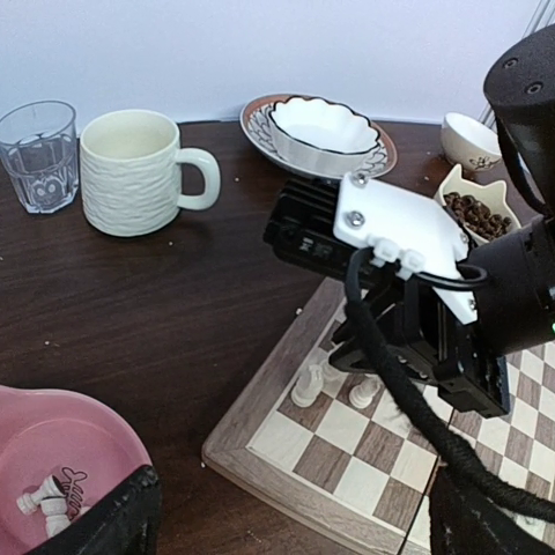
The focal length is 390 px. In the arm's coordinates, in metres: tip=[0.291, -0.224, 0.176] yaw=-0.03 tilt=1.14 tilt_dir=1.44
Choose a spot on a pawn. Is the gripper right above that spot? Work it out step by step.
Pawn: pixel (309, 386)
Spot straight below the gripper: (239, 532)
Error right in the image ≈ 0.031 m
Error up in the image ≈ 0.085 m
Image right, in the arm's axes = (cos(yaw), sin(yaw)) = (cos(-0.03), sin(-0.03)) = (1.000, -0.030)
Image up, in the arm's axes = (-sin(yaw), cos(yaw)) = (0.030, 1.000)
Move = error right × image right + error up × image up = 0.031 × (1.000, -0.030) + 0.085 × (0.030, 1.000) = (0.034, 0.084) m
New position = tip + move = (0.291, -0.224) + (0.034, 0.084) = (0.325, -0.140) m
Length of the move = √(0.034² + 0.084²) = 0.091 m
Lined up (within 0.02 m)? 0.091 ≥ 0.02, so no
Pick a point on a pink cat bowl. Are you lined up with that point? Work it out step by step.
Pink cat bowl: pixel (34, 434)
Spot straight below the gripper: (239, 532)
Error right in the image ≈ -0.145 m
Error up in the image ≈ 0.039 m
Image right, in the arm's axes = (cos(yaw), sin(yaw)) = (cos(-0.03), sin(-0.03)) = (1.000, -0.030)
Image up, in the arm's axes = (-sin(yaw), cos(yaw)) = (0.030, 1.000)
Move = error right × image right + error up × image up = -0.145 × (1.000, -0.030) + 0.039 × (0.030, 1.000) = (-0.144, 0.043) m
New position = tip + move = (0.291, -0.224) + (-0.144, 0.043) = (0.147, -0.181) m
Length of the move = √((-0.144)² + 0.043²) = 0.150 m
Lined up (within 0.02 m)? 0.150 ≥ 0.02, so no
